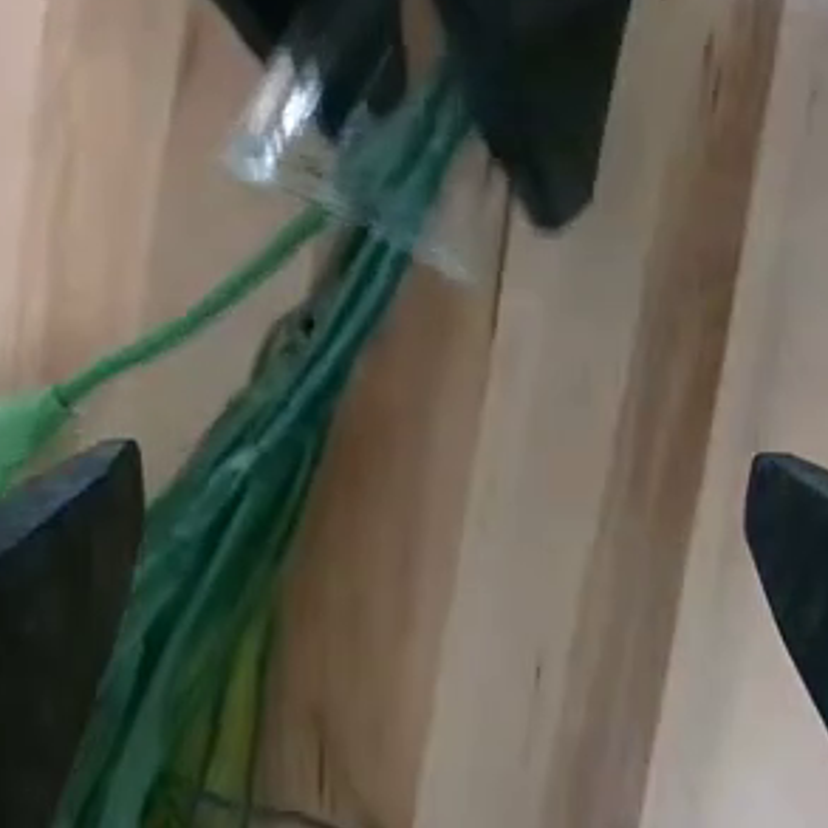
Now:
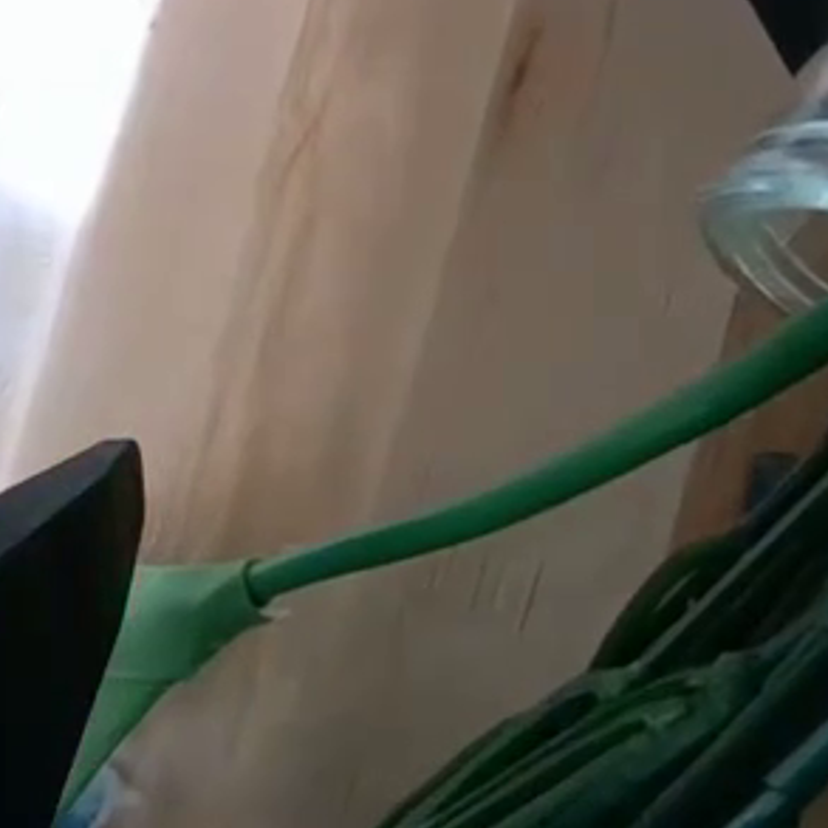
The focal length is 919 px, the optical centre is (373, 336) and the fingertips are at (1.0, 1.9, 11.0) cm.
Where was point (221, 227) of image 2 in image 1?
[7, 167]
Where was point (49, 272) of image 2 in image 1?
out of view
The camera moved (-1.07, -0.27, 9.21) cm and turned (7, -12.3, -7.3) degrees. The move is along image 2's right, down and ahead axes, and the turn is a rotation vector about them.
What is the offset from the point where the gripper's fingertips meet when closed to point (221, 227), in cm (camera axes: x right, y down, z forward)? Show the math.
In image 1: (7, 167)
Lens distortion: small, but the shift is too small to rely on once the turn is undone
Depth ~ 16.8 cm
Right of the camera = (x - centre x) * depth / focal length = (221 - 373) * 16.8 / 919 = -2.8 cm
Down from the camera = (y - centre y) * depth / focal length = (227 - 336) * 16.8 / 919 = -2.0 cm
From the fingertips = (right, down, depth) - fingertips = (-2.8, -2.0, 16.8) - (1.0, 1.9, 11.0) = (-3.8, -3.9, 5.8) cm
Is that point where the fingertips would close? no
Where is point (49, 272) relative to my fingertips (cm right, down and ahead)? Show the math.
In image 1: out of view, so can't triangulate
Depth ~ 19.4 cm
Right of the camera = (x - centre x) * depth / focal length = (49 - 373) * 19.4 / 919 = -6.8 cm
Down from the camera = (y - centre y) * depth / focal length = (272 - 336) * 19.4 / 919 = -1.4 cm
From the fingertips = (right, down, depth) - fingertips = (-6.8, -1.4, 19.4) - (1.0, 1.9, 11.0) = (-7.8, -3.3, 8.4) cm
Is that point where the fingertips would close? no
